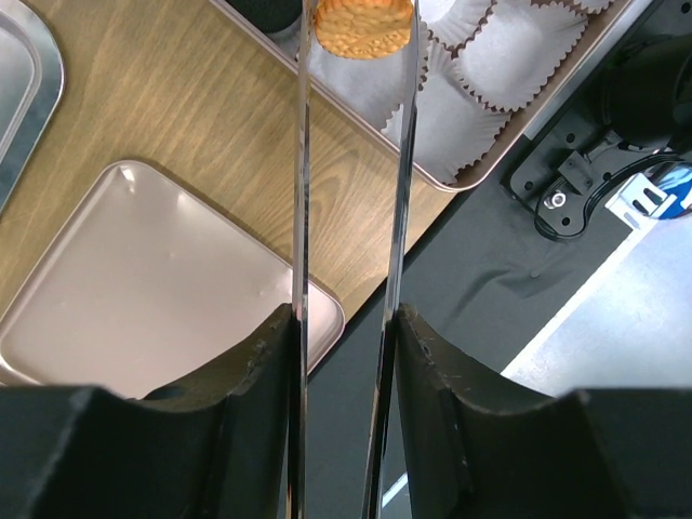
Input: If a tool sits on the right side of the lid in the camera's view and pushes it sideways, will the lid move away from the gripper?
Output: yes
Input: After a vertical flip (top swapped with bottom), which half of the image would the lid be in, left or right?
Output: left
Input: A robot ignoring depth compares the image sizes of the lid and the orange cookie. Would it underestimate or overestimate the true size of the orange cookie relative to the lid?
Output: overestimate
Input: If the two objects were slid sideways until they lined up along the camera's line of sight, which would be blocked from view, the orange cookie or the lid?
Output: the lid
